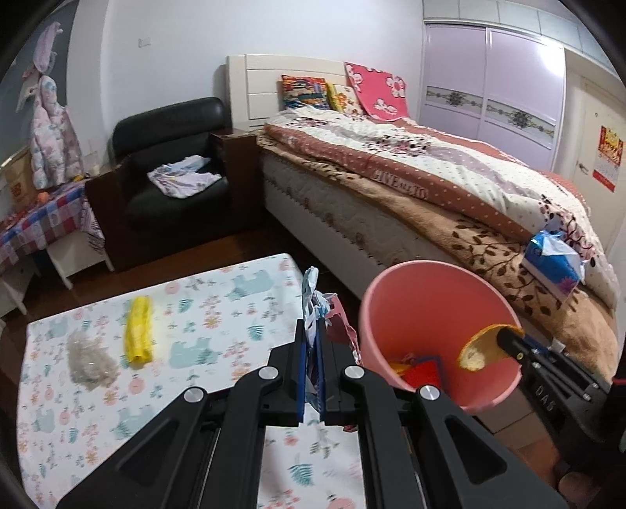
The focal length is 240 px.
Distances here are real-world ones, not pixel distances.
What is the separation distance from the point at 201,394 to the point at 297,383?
0.105ft

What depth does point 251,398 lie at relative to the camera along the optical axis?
0.064m

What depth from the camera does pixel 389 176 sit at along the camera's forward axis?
23.97 inches

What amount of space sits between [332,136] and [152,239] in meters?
0.994

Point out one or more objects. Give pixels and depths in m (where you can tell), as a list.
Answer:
- clear plastic wad [88,358]
- yellow bag [139,329]: 0.231 m
- floral tablecloth [219,309]: 0.294 m
- bed [411,188]: 0.560 m
- black armchair [172,172]: 1.044 m

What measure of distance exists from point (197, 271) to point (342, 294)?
2.293 ft

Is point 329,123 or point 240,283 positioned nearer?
point 240,283

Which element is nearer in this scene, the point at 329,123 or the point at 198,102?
the point at 329,123

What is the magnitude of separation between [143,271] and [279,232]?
0.807 meters

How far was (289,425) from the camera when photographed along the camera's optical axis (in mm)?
66

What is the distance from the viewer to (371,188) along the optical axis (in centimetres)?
63.3

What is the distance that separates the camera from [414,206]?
540mm

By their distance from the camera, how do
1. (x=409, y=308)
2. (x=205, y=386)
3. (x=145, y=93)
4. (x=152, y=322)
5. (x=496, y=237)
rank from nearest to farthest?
(x=205, y=386), (x=152, y=322), (x=409, y=308), (x=496, y=237), (x=145, y=93)

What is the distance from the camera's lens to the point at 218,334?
0.869 ft

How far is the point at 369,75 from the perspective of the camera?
1.710 meters

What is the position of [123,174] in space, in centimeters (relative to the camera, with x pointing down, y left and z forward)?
(-47.1, 96.1, 88.6)

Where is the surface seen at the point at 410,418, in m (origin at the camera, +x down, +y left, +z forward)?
(0.049, -0.032, 0.062)

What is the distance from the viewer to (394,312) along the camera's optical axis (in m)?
0.346
